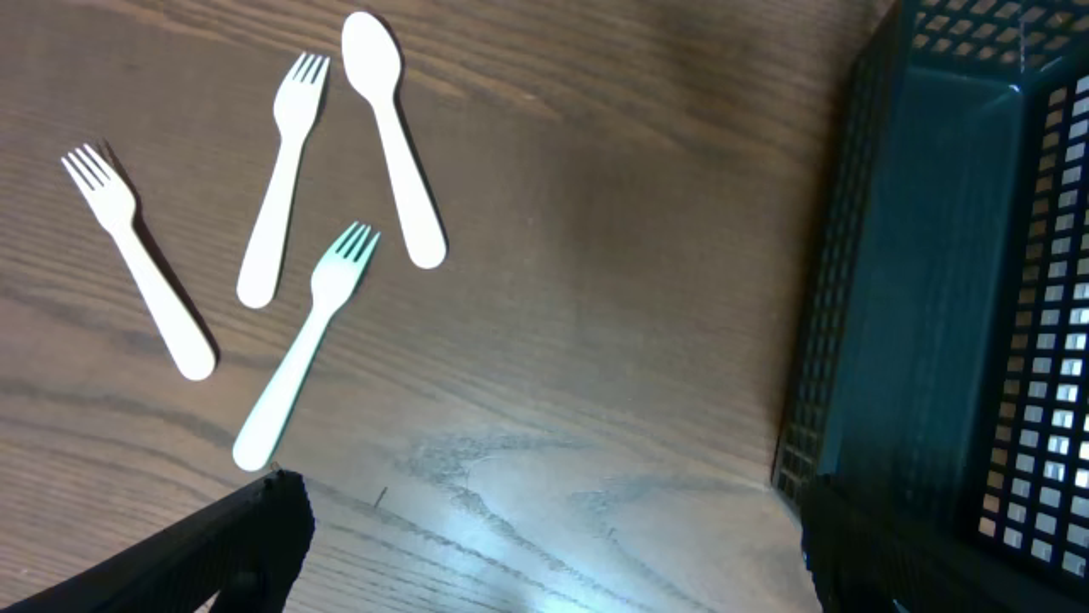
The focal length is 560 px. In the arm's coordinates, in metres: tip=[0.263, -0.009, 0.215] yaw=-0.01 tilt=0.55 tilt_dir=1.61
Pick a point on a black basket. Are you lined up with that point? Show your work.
Black basket: pixel (940, 389)
Going straight down, the gripper lands at: (557, 401)
Offset right in the picture ≈ 0.214 m
Offset up in the picture ≈ 0.009 m
Picture right, in the arm's axes = (cos(yaw), sin(yaw)) = (cos(-0.01), sin(-0.01)) = (1.000, -0.010)
Picture up, in the arm's axes = (-sin(yaw), cos(yaw)) = (0.010, 1.000)
Move = offset right × picture right + offset up × picture up = 0.214 × (1.000, -0.010) + 0.009 × (0.010, 1.000) = (0.214, 0.007) m
New position = tip + move = (0.263, -0.009) + (0.214, 0.007) = (0.477, -0.002) m
Length of the move = √(0.214² + 0.007²) = 0.214 m
Lined up (within 0.02 m)? 0.214 ≥ 0.02, so no
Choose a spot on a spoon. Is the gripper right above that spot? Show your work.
Spoon: pixel (371, 53)
Going straight down, the gripper lands at: (557, 401)
Offset right in the picture ≈ -0.115 m
Offset up in the picture ≈ 0.208 m
Picture right, in the arm's axes = (cos(yaw), sin(yaw)) = (cos(-0.01), sin(-0.01)) = (1.000, -0.010)
Picture up, in the arm's axes = (-sin(yaw), cos(yaw)) = (0.010, 1.000)
Move = offset right × picture right + offset up × picture up = -0.115 × (1.000, -0.010) + 0.208 × (0.010, 1.000) = (-0.113, 0.209) m
New position = tip + move = (0.263, -0.009) + (-0.113, 0.209) = (0.150, 0.200) m
Length of the move = √((-0.113)² + 0.209²) = 0.238 m
Lined up (within 0.02 m)? 0.238 ≥ 0.02, so no
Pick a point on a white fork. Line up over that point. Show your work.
White fork: pixel (104, 188)
Going straight down, the gripper lands at: (557, 401)
Offset right in the picture ≈ -0.281 m
Offset up in the picture ≈ 0.126 m
Picture right, in the arm's axes = (cos(yaw), sin(yaw)) = (cos(-0.01), sin(-0.01)) = (1.000, -0.010)
Picture up, in the arm's axes = (-sin(yaw), cos(yaw)) = (0.010, 1.000)
Move = offset right × picture right + offset up × picture up = -0.281 × (1.000, -0.010) + 0.126 × (0.010, 1.000) = (-0.280, 0.129) m
New position = tip + move = (0.263, -0.009) + (-0.280, 0.129) = (-0.017, 0.120) m
Length of the move = √((-0.280)² + 0.129²) = 0.308 m
Already lined up (within 0.02 m)? 0.308 ≥ 0.02, so no
